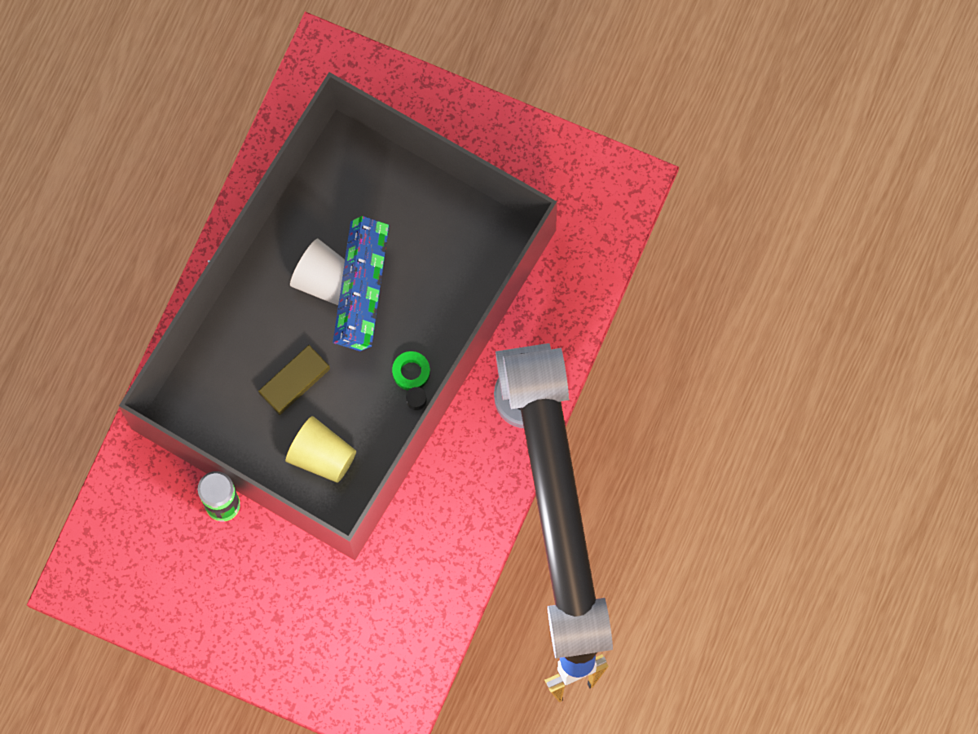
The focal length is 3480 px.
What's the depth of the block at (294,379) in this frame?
5.30 meters
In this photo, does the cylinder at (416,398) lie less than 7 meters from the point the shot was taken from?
yes
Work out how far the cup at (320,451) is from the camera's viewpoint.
5.23 meters
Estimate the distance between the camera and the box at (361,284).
5.25 meters
